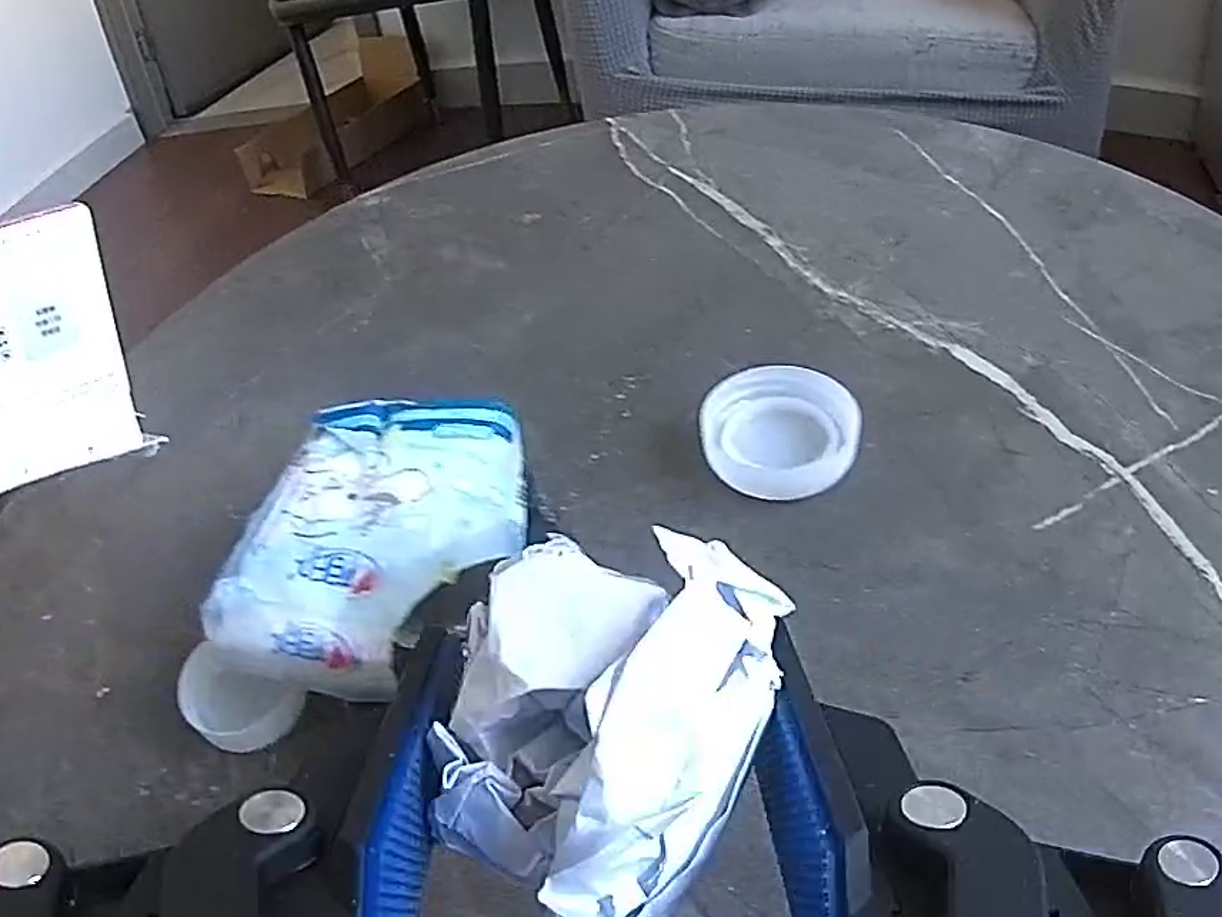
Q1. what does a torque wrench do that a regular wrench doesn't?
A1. It lets you tighten a fastener to a specific torque.

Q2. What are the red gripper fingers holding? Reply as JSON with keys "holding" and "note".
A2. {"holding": "crumpled white paper or wrapper", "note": "the gripper fingers are blue, not red"}

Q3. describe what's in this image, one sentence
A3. A gripper holds a crumpled white wrapper over a round grey table with white veins, with a blue-and-white plastic packet and white round caps or cups on it, and an armchair behind.

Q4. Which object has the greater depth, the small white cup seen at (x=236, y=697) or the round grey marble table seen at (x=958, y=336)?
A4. The round grey marble table

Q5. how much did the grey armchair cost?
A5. Can't tell from a photo.

